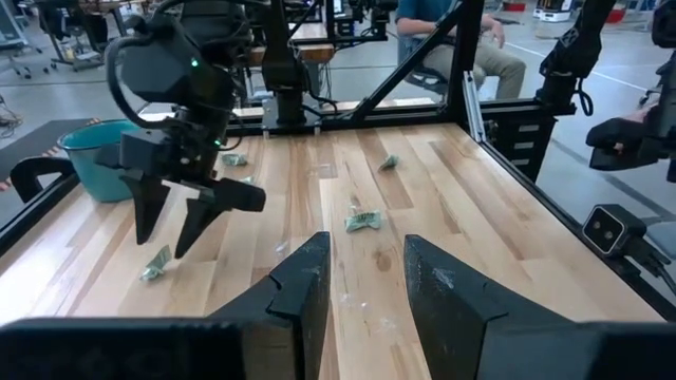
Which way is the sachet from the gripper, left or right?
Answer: Relative to the gripper, the sachet is on the left.
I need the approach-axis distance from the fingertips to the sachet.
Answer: The approach-axis offset between the TCP and the sachet is 24.3 cm.
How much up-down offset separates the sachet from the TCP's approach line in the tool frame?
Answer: In the end effector frame, the vertical misalignment between the approach axis and the sachet is 15.4 cm down.
